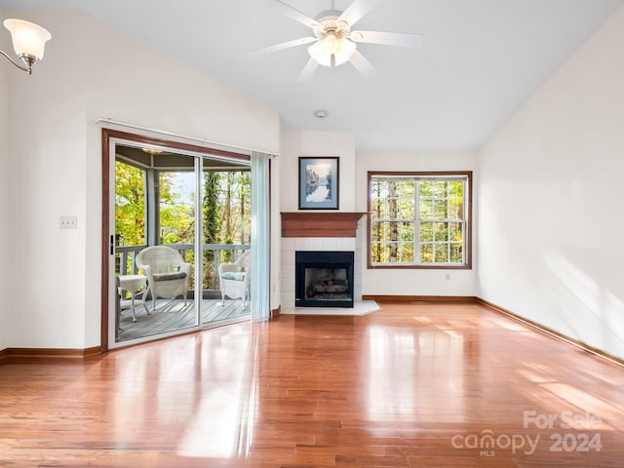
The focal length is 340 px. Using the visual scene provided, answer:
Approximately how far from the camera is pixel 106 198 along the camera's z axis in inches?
126

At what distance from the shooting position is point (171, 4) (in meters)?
2.91

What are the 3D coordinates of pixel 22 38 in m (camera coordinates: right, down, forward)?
(-1.47, -0.99, 1.71)

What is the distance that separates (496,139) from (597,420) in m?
4.05

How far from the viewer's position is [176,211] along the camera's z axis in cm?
385

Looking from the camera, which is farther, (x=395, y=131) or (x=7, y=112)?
(x=395, y=131)

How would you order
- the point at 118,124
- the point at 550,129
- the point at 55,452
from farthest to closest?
the point at 550,129, the point at 118,124, the point at 55,452

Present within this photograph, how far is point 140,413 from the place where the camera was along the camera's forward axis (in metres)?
2.12

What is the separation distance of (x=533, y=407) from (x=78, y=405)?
3.00 metres

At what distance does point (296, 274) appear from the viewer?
5.13m

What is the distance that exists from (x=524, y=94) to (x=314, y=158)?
282cm

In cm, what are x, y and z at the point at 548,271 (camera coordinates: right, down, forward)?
(272, 43, 388)

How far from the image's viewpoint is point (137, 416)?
2.08 metres

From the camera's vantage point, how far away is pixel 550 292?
152 inches

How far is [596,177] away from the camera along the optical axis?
3.19 metres

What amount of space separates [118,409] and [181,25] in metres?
3.23

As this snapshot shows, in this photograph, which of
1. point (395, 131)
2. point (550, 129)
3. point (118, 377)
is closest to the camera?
point (118, 377)

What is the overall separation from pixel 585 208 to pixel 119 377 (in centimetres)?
448

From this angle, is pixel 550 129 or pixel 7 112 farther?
pixel 550 129

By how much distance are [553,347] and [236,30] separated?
444cm

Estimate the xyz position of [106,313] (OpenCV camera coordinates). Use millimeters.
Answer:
(-1957, 758, 3207)

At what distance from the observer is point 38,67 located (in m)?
3.03
